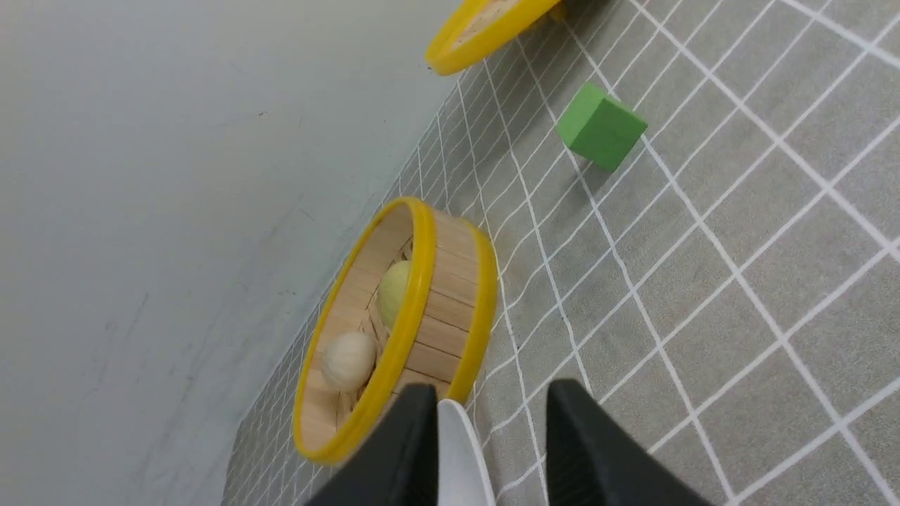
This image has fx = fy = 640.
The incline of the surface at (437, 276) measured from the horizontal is 86°.
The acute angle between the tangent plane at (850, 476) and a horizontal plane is 0°.
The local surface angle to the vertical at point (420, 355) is 3°.
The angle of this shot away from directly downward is 69°.
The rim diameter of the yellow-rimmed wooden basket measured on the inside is 0.22 m.
